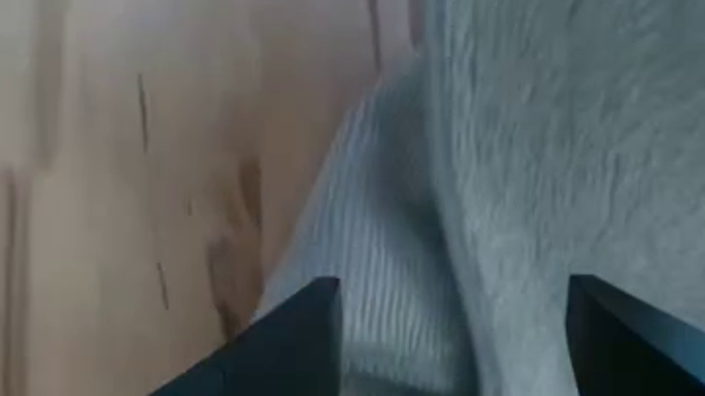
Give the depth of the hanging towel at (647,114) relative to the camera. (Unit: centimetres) 14.0 cm
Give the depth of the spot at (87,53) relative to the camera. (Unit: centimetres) 15.0 cm
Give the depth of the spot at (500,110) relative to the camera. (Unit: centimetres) 13.6 cm
